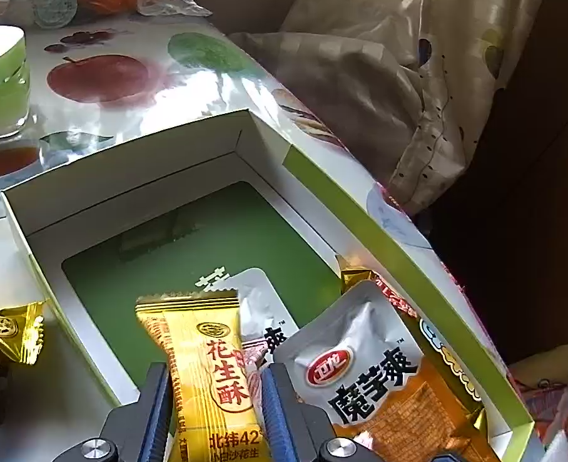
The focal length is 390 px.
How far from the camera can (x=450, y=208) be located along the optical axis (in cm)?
77.8

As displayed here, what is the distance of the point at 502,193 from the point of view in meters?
0.748

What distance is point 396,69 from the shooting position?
0.535 meters

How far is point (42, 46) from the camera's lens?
0.906 ft

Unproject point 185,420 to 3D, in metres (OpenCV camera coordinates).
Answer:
(-0.027, 0.054, 0.097)

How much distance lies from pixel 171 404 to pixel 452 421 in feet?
0.391

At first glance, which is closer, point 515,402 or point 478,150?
point 515,402

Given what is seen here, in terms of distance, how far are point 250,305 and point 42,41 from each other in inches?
12.66

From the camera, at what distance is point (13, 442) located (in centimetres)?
10.2

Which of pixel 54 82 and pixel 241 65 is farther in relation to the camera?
pixel 241 65

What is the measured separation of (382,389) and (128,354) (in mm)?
106

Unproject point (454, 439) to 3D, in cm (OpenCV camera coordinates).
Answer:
(7.7, 8.4, 13.6)

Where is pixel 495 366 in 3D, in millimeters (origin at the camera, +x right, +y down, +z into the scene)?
(110, 62, 164)

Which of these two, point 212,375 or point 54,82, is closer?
point 212,375

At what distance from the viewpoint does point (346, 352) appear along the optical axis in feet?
0.491

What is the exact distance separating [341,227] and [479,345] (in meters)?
0.097

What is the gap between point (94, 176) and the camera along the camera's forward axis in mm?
166

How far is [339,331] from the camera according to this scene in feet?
0.502

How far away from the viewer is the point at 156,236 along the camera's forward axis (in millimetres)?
183

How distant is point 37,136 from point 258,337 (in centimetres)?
18.5

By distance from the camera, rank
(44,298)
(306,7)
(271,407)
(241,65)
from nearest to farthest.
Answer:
(271,407) → (44,298) → (241,65) → (306,7)

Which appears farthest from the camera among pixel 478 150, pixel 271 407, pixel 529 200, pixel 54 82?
pixel 529 200
